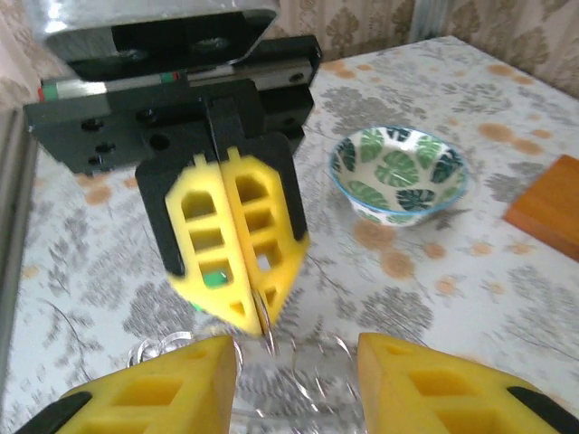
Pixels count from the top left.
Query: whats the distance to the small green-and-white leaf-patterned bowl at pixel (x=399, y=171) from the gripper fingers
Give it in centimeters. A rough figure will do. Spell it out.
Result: thirty-one centimetres
